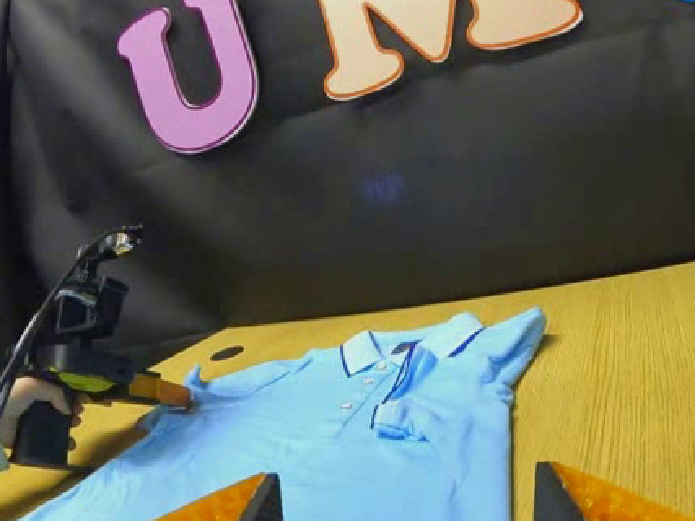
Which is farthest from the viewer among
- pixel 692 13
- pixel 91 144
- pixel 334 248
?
pixel 91 144

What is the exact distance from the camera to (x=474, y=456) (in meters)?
0.30

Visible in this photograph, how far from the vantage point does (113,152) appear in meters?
0.90

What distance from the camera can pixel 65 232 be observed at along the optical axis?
984 mm

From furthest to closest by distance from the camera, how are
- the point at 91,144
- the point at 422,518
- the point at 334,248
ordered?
the point at 91,144 → the point at 334,248 → the point at 422,518

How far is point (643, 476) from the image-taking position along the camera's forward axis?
238 mm

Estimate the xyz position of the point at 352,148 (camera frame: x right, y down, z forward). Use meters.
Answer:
(0.005, -0.178, 0.723)

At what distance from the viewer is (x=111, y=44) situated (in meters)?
0.84

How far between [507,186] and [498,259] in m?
0.12

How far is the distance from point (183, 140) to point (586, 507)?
33.09 inches

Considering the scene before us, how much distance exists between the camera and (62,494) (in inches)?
15.11

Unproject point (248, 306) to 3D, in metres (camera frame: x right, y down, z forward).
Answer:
(-0.175, 0.092, 0.901)

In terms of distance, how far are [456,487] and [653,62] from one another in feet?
1.88

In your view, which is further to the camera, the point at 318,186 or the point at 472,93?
the point at 318,186

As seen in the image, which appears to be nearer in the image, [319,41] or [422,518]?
[422,518]

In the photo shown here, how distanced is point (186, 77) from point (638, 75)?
26.62 inches

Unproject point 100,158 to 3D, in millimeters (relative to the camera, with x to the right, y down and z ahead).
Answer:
(-482, -218, 914)

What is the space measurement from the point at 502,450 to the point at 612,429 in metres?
0.08

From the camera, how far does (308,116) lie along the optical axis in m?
0.73

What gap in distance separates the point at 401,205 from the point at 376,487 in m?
0.49

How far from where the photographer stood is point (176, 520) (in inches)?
4.48

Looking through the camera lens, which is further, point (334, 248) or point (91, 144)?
point (91, 144)

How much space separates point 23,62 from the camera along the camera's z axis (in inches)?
36.53
